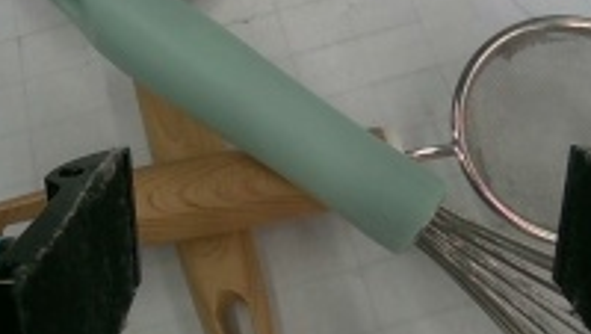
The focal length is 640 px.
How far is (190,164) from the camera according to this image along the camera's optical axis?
0.176 meters

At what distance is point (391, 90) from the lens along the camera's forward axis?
0.219 meters

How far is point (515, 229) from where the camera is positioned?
19.9 centimetres

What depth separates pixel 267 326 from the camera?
0.597ft

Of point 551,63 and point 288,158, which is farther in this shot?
point 551,63

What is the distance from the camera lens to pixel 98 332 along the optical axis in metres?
0.084

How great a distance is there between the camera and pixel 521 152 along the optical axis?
0.208m

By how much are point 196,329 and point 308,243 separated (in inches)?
1.69

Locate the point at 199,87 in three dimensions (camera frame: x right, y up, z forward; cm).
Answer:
(-2.4, 2.0, 16.0)

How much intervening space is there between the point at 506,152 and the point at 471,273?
4.4 centimetres

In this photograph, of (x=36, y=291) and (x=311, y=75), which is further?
(x=311, y=75)

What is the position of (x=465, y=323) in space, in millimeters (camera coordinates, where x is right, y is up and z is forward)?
(50, -46, 189)

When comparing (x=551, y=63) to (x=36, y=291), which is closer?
(x=36, y=291)

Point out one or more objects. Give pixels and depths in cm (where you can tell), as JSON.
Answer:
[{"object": "small mesh strainer", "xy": [574, 116]}, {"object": "mint-green handle", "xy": [246, 99], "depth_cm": 15.8}, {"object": "wires", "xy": [545, 300]}]

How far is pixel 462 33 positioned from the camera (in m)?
0.225

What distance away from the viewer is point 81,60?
0.230 metres

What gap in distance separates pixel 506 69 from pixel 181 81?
116 millimetres

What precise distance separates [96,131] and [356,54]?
0.308ft
